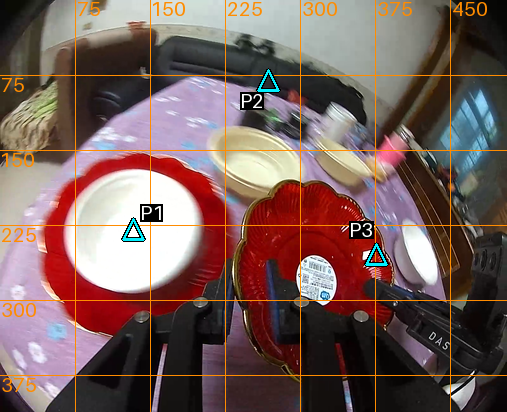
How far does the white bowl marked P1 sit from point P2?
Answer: Close to 1.427 m.
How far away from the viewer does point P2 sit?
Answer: Maybe 1.183 m.
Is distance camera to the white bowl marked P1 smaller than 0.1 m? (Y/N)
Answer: N
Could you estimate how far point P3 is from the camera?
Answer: 0.166 m, roughly.
